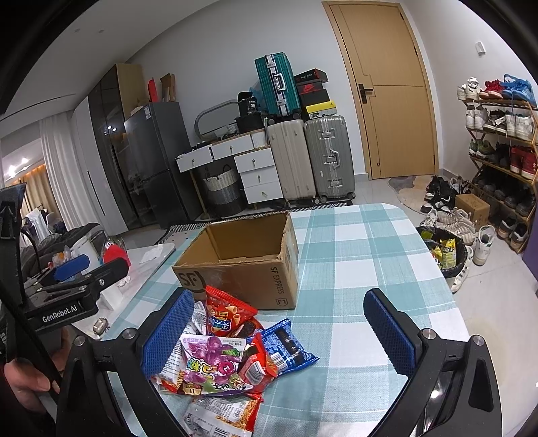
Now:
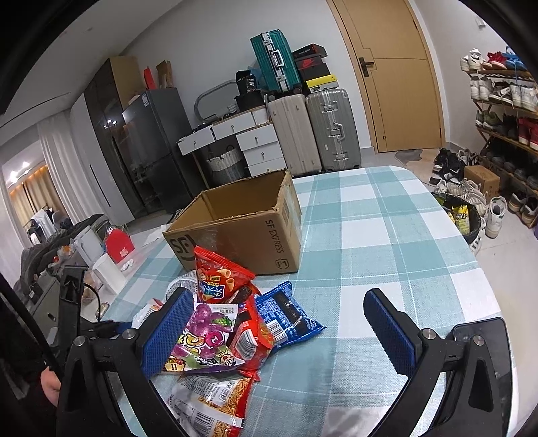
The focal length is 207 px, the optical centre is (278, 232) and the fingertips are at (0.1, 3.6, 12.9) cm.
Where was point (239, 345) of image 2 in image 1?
[249, 373]
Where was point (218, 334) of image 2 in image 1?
[229, 364]
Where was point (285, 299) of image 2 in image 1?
[285, 335]
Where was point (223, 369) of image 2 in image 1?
[235, 393]
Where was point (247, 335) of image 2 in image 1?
[256, 366]
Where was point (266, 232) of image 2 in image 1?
[270, 276]
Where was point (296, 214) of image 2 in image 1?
[294, 255]
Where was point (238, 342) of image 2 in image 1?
[248, 371]
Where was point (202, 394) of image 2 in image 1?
[219, 413]
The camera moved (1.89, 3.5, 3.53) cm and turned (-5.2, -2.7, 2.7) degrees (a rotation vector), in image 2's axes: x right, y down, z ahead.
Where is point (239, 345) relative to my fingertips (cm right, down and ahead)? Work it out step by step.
In image 1: (249, 373)
Lens distortion: large, but it has little effect on this depth
With the camera's turn undone = (249, 373) rotated by (5.2, 2.7, -2.7) degrees = (266, 347)
Parallax in x = 266 - 239 = 27 px
Pixels from centre = 266 - 278 = -12 px
Depth = (focal length · move right - pixels from centre · move ahead) / parallax = (207 · 1.89 - (-12) · 3.53) / 27 = (391.23 - (-42.36)) / 27 = 433.59 / 27 = 16.1 cm
Right of the camera ≈ -3.3 cm
Down from the camera ≈ 10.0 cm
From the fingertips = (right, down, depth) - fingertips = (-3.3, 10.0, 16.1) - (0.1, 3.6, 12.9) = (-3.4, 6.4, 3.2) cm
Would closing now pinch that exact spot? no
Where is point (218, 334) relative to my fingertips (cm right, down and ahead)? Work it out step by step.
In image 1: (229, 364)
Lens distortion: large, but it has little effect on this depth
With the camera's turn undone = (229, 364) rotated by (5.2, 2.7, -2.7) degrees = (247, 340)
Parallax in x = 247 - 218 = 29 px
Pixels from centre = 247 - 278 = -31 px
Depth = (focal length · move right - pixels from centre · move ahead) / parallax = (207 · 1.89 - (-31) · 3.53) / 29 = (391.23 - (-109.43)) / 29 = 500.66 / 29 = 17.3 cm
Right of the camera ≈ -5.7 cm
Down from the camera ≈ 9.7 cm
From the fingertips = (right, down, depth) - fingertips = (-5.7, 9.7, 17.3) - (0.1, 3.6, 12.9) = (-5.8, 6.1, 4.4) cm
Would closing now pinch that exact spot? no
